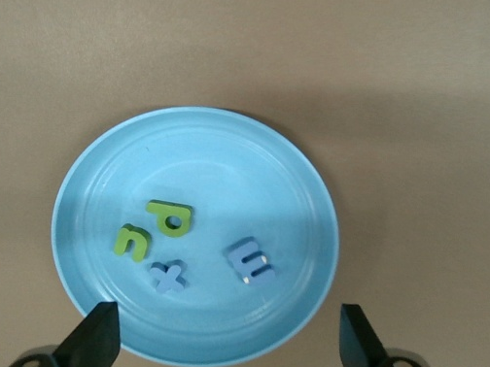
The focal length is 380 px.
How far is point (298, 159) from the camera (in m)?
0.249
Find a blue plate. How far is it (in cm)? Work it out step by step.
Position in the image: (231, 154)
Opposite edges: (86, 148), (305, 323)
Span in pixels = sqrt((305 - 86)**2 + (323 - 148)**2) = 280 px
Real span ~ 19.8 cm
Distance = focal length * real span / span in pixels = 380 * 19.8 / 280 = 26.9 cm
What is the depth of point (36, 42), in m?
0.248
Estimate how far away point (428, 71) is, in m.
0.261
